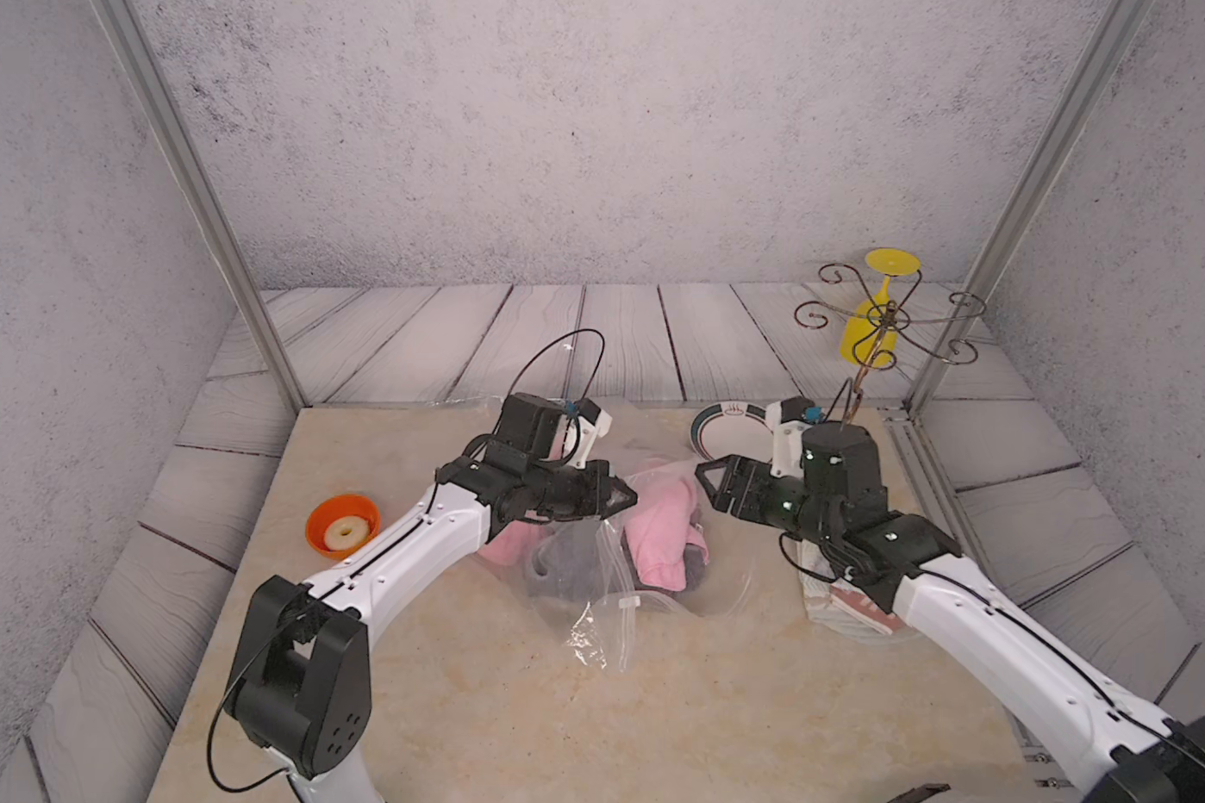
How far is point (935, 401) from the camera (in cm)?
122.4
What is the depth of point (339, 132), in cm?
89.4
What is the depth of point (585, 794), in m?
0.81
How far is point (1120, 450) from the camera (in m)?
0.81
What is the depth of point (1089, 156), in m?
0.85
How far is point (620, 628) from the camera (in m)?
0.81
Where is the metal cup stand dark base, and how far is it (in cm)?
(889, 319), 90.3 cm
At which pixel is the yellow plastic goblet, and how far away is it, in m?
(871, 336), 0.899 m
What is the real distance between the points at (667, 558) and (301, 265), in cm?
74.1
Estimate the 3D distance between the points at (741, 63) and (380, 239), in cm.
57.3
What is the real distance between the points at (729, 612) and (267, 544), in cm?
72.9
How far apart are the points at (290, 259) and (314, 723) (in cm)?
81.0
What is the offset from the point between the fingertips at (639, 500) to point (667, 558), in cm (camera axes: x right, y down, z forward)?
4.3, 8.2, 4.5
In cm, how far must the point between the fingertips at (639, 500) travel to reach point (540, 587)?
18.0
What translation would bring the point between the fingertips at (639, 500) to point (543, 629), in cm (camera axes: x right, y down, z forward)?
-12.2, 16.6, 0.7
